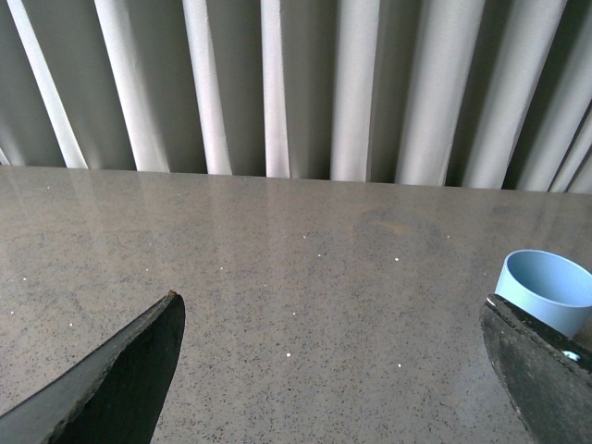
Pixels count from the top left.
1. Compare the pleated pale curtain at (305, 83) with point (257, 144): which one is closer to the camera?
The pleated pale curtain at (305, 83) is closer to the camera.
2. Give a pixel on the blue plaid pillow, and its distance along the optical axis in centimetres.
I can't see the blue plaid pillow here.
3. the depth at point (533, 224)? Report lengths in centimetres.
That's 61.4 cm.
